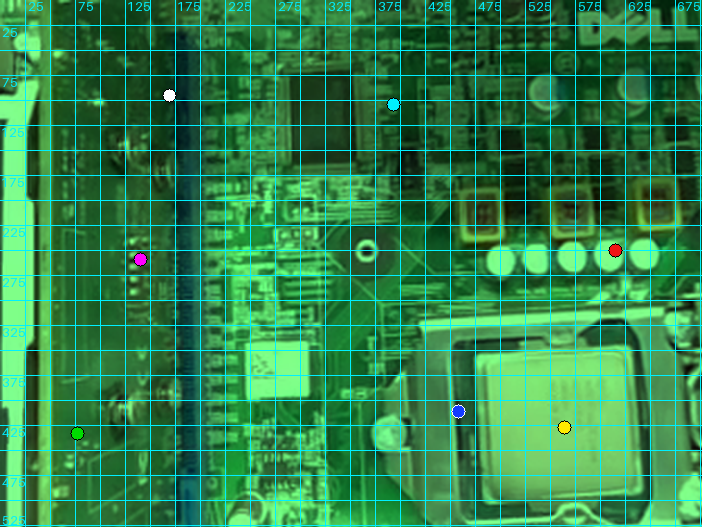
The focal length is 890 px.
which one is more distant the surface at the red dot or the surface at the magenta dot I think the surface at the red dot.
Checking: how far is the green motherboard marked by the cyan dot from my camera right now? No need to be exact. 19 cm from the camera.
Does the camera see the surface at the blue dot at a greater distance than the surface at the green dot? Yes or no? Yes
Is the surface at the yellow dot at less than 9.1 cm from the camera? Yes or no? No
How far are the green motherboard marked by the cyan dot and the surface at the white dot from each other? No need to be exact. It's about 5 cm.
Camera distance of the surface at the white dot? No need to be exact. About 18 cm from the camera.
